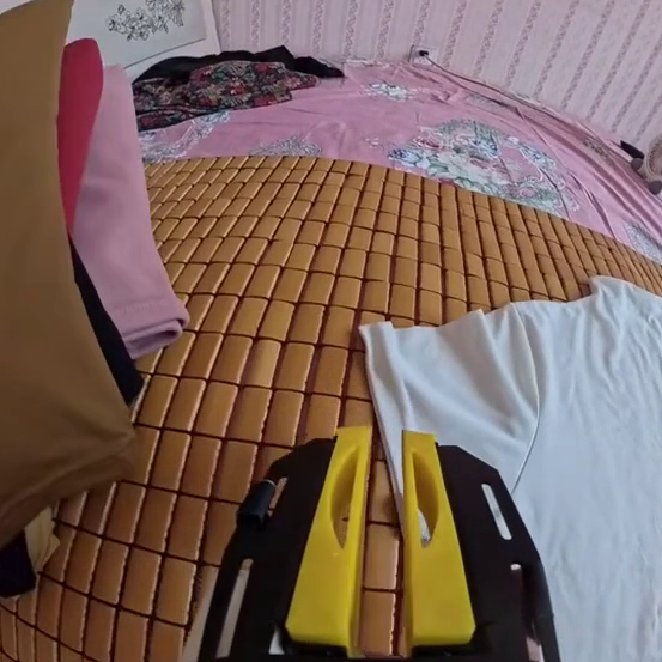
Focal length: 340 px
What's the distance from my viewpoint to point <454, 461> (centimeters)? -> 9.2 centimeters
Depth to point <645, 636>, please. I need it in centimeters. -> 10.1 centimeters
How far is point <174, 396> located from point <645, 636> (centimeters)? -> 40.5 centimeters
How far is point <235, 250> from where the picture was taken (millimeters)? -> 322 millimeters
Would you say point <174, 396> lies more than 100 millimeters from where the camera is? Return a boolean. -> true
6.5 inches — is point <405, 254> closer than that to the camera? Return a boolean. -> false
